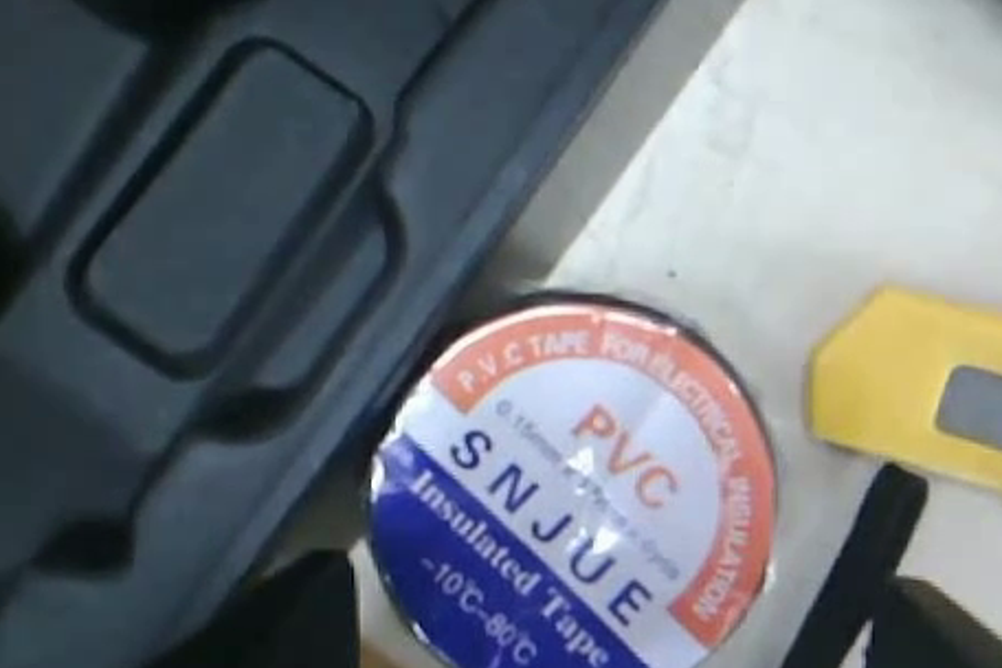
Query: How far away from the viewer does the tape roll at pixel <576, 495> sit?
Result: Approx. 13.2 cm
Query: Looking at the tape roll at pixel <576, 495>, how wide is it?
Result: Approx. 5.0 cm
